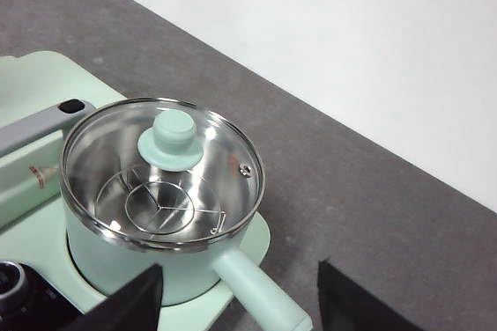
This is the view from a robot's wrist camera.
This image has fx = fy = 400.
the lid width, estimated: 6.0 in
